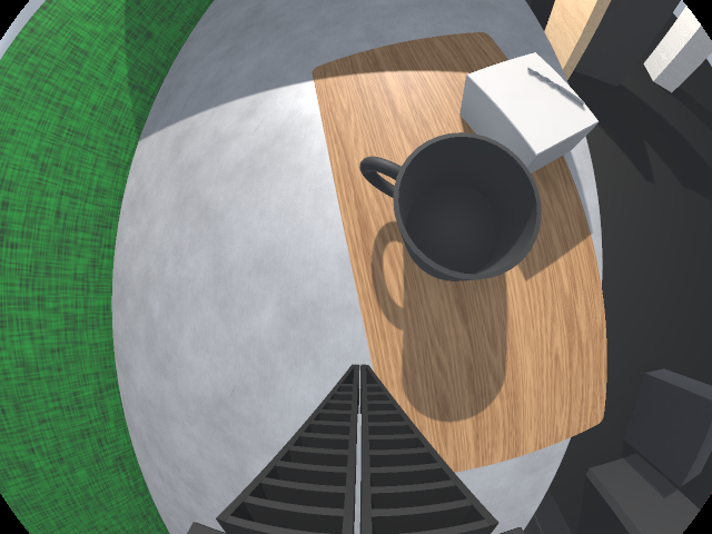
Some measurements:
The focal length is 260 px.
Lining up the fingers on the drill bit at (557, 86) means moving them 6.5 inches right and 8.5 inches up.
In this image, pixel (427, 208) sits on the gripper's right.
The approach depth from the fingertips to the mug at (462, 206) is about 2.9 inches.
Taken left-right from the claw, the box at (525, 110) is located 4.9 inches right.
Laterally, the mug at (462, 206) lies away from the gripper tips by 3.4 inches right.
